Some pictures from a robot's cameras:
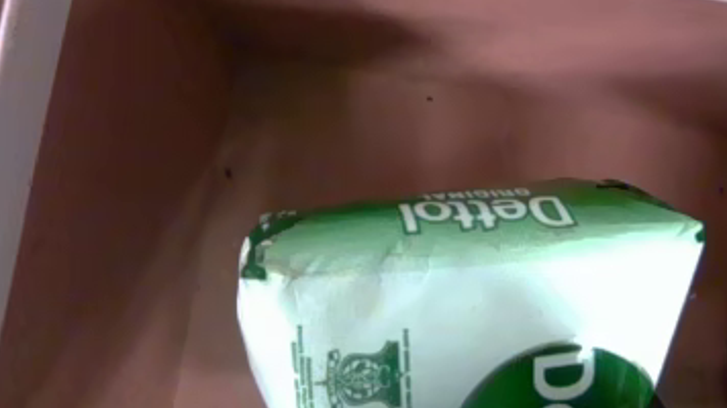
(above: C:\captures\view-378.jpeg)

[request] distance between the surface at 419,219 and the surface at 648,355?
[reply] 3.0 centimetres
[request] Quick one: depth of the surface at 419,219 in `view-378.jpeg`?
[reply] 7.4 centimetres
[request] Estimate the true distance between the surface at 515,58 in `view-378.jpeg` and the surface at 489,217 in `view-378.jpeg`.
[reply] 7.8 centimetres
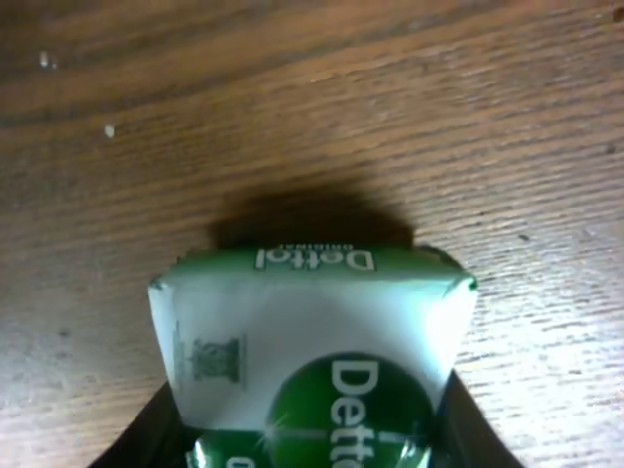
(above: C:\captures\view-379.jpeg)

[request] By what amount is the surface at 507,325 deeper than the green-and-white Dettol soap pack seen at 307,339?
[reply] 3.4 centimetres
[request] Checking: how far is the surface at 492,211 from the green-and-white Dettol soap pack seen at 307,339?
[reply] 5.3 centimetres
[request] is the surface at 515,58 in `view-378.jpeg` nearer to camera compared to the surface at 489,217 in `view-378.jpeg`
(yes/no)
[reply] no
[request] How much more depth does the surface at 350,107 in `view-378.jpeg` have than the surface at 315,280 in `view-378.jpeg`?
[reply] 10.9 centimetres
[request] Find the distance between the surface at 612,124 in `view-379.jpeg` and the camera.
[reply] 9.1 centimetres
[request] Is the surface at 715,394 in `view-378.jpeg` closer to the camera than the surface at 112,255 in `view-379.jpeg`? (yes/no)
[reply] no
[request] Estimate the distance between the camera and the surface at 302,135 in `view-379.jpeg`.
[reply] 8.9 centimetres
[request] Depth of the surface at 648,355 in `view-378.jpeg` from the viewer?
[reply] 7.1 centimetres
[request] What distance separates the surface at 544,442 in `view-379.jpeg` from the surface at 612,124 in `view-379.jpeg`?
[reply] 7.8 centimetres
